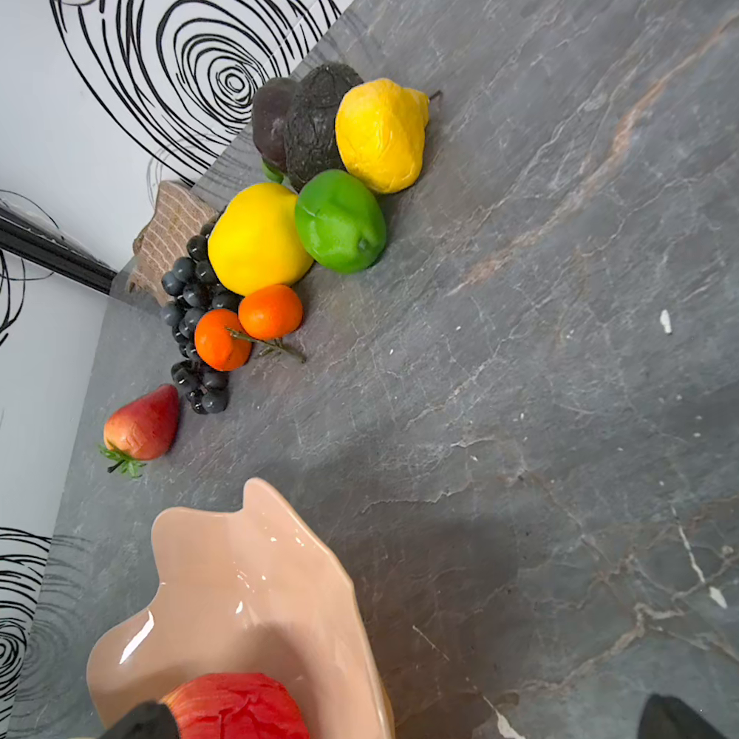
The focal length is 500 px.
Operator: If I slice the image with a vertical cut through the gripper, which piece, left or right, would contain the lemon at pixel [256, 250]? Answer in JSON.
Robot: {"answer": "left"}
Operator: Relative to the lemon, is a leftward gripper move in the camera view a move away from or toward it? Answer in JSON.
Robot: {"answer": "toward"}
